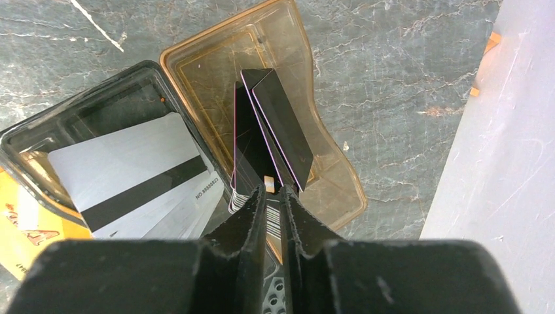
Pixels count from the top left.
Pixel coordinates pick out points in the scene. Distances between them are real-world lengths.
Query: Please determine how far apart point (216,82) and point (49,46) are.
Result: 104 millimetres
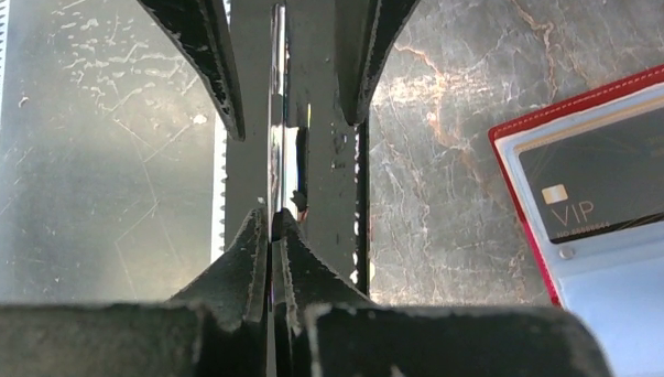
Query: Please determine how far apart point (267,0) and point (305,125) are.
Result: 109 millimetres
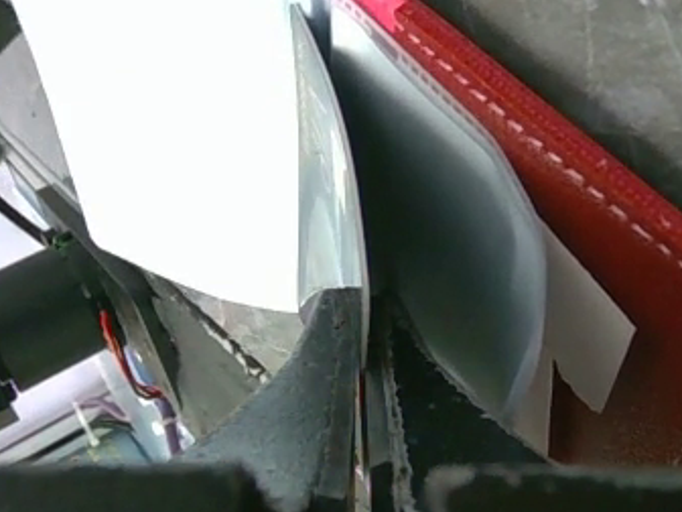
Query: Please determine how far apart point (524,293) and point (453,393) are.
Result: 15 millimetres
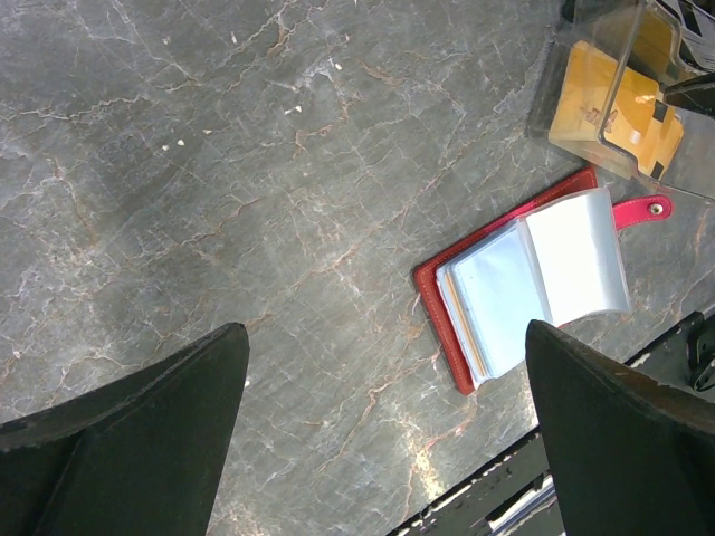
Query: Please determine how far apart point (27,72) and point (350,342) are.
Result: 202 millimetres
